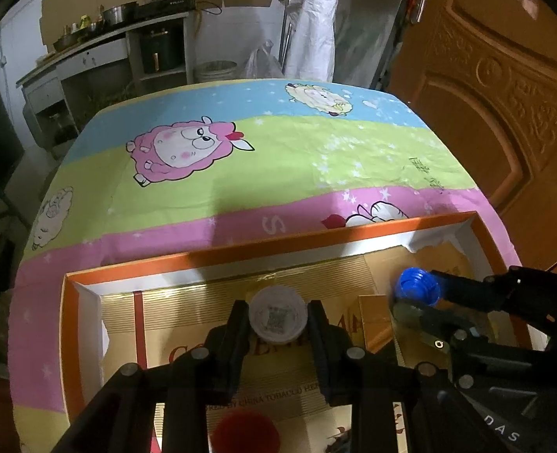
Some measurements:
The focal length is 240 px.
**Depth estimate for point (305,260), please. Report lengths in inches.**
around 5.5 inches

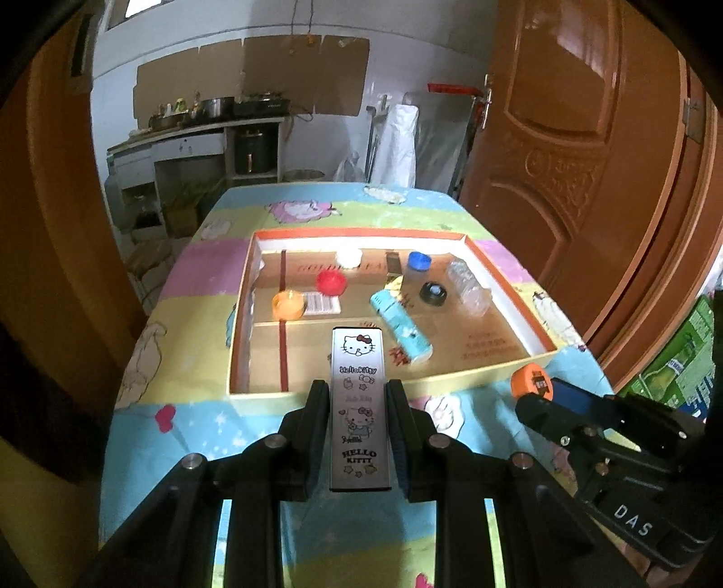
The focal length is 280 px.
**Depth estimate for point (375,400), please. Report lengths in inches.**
around 4.6 inches

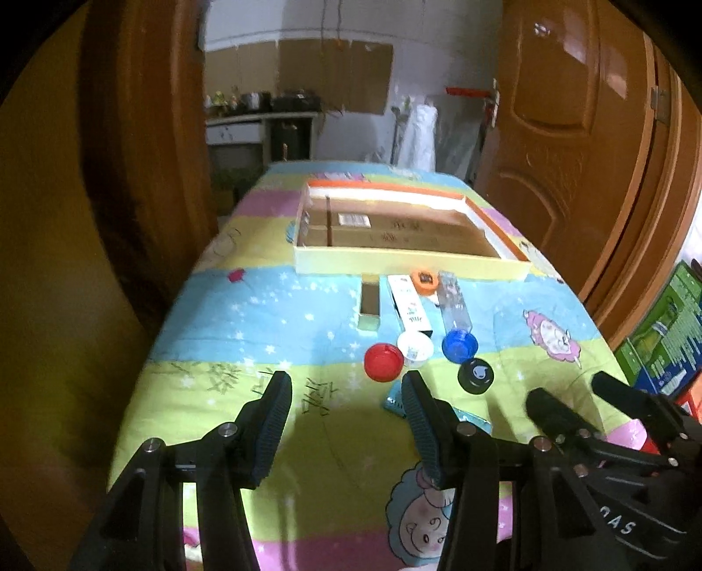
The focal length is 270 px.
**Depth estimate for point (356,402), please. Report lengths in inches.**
around 7.2 inches

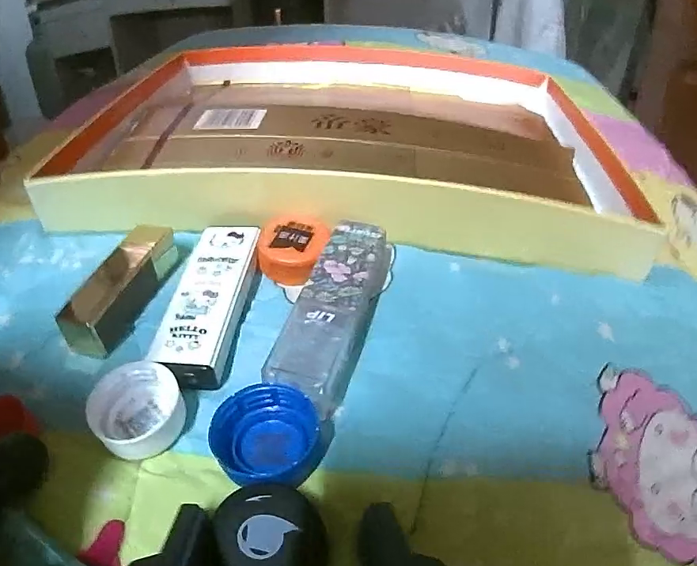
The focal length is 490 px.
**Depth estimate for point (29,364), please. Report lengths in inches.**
around 6.1 inches

